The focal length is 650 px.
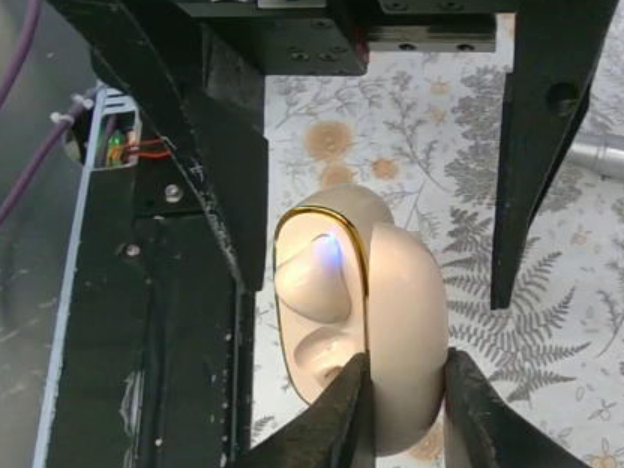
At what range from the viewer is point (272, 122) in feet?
1.854

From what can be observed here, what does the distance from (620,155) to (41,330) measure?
1.455 feet

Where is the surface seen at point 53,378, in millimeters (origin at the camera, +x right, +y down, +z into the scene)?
(-179, 102, 478)

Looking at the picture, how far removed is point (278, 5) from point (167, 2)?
3.1 cm

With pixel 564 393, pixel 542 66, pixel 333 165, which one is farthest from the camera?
pixel 333 165

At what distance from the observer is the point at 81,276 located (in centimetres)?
51.7

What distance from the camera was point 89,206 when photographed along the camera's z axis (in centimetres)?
54.9

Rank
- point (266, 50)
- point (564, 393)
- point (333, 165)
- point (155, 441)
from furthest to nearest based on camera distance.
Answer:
point (333, 165) → point (155, 441) → point (564, 393) → point (266, 50)

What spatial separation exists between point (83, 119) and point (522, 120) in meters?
0.511

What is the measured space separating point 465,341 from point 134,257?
0.843 ft

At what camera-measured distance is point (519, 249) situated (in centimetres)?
18.9

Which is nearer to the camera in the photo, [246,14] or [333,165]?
[246,14]

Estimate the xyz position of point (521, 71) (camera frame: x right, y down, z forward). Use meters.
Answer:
(0.050, -0.039, 0.152)

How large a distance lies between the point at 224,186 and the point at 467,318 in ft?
0.916

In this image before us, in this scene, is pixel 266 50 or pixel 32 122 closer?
pixel 266 50

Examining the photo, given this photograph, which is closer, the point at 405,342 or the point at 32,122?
the point at 405,342

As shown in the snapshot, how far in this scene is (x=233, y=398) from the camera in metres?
0.448

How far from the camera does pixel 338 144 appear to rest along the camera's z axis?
54.2 centimetres

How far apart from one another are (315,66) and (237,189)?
0.051 m

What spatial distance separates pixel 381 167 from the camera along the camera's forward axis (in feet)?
1.714

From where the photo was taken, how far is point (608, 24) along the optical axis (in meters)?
0.136

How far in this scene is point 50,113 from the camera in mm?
612

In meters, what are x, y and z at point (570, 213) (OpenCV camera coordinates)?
(0.195, -0.016, 0.470)
